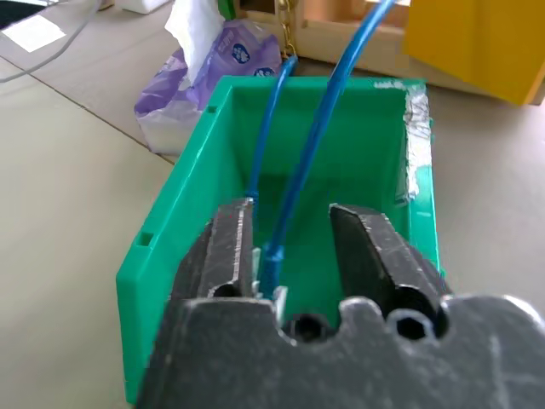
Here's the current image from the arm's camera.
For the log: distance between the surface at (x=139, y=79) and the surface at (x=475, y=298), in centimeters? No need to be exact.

42

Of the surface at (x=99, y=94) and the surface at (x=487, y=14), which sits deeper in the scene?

surface at (x=99, y=94)

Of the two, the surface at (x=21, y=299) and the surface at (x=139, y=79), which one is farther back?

surface at (x=139, y=79)

